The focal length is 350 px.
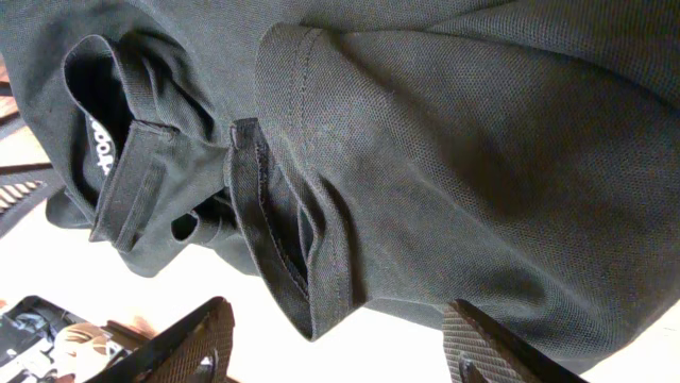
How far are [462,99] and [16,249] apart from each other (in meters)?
0.948

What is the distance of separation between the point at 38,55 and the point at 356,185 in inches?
7.95

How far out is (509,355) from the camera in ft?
0.203

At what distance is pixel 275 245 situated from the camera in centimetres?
16.4

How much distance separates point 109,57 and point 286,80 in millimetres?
125

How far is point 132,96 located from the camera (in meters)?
0.177

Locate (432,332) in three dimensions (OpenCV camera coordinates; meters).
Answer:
(0.066, 0.097, 0.235)

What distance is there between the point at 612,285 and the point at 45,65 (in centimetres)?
29.4

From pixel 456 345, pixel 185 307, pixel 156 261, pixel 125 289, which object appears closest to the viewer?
pixel 456 345

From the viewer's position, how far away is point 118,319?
62.5 cm

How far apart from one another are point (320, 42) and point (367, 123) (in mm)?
34

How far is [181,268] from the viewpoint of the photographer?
0.374 metres

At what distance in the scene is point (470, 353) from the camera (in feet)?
0.256

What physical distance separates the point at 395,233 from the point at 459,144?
47mm

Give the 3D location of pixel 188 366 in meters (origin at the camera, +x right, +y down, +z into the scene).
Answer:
(-0.030, 0.036, 0.069)

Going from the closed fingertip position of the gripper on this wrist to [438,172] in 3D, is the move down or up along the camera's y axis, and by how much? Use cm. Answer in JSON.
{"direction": "up", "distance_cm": 4.1}

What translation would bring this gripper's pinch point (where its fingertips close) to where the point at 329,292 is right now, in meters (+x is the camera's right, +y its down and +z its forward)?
(-0.003, 0.012, 0.062)

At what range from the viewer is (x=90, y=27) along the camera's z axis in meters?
0.191

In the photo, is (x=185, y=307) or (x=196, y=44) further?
(x=185, y=307)

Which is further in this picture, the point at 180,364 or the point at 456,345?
the point at 456,345

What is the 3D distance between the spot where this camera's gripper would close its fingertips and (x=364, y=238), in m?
0.057

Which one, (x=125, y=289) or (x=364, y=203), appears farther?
(x=125, y=289)

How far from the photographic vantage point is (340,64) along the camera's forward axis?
0.385 feet

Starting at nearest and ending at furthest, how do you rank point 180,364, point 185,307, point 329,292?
point 180,364 → point 329,292 → point 185,307

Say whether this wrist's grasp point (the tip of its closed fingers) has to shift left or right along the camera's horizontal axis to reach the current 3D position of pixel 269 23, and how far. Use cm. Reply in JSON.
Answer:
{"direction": "left", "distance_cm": 3.0}

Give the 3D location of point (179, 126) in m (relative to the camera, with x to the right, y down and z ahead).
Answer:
(-0.088, -0.036, 0.191)

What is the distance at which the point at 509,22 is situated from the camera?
0.110 m
